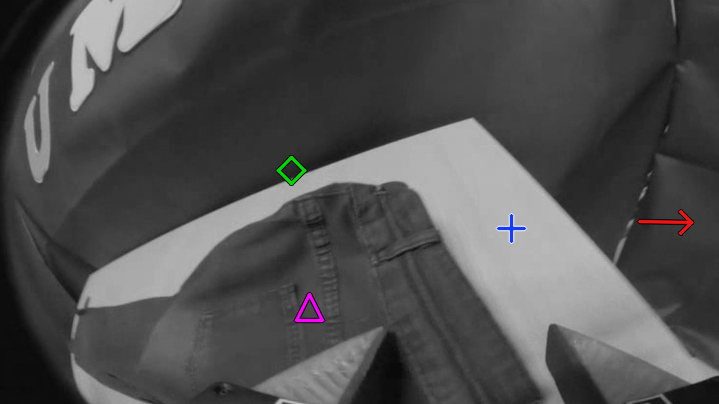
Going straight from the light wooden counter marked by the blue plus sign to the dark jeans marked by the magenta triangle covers 16 cm.
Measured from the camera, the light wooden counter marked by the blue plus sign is 20 cm away.
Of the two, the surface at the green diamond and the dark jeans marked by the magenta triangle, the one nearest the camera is the dark jeans marked by the magenta triangle.
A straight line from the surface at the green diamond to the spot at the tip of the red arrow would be 75 cm long.
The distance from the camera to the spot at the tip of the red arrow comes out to 35 cm.
